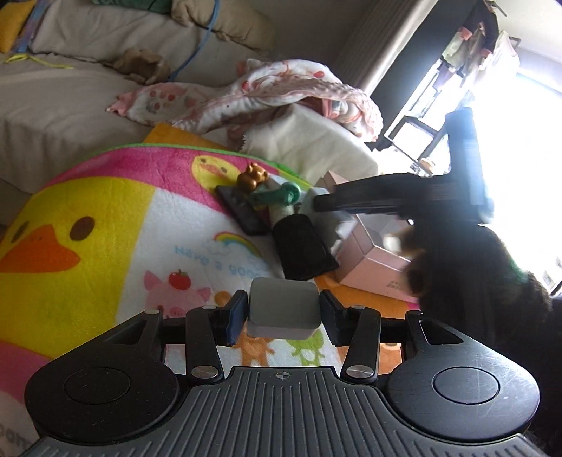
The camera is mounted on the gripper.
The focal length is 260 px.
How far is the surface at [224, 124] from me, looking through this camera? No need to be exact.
around 51 centimeters
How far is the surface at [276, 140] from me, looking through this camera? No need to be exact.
around 49 centimeters
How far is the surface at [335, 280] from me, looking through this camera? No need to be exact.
around 32 centimeters
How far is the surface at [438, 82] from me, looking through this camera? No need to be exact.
around 173 centimeters
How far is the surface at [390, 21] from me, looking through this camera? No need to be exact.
around 66 centimeters
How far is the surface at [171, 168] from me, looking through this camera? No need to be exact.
around 30 centimeters
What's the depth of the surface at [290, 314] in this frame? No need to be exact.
around 13 centimeters
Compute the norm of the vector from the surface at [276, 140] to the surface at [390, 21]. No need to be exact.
around 73 centimeters
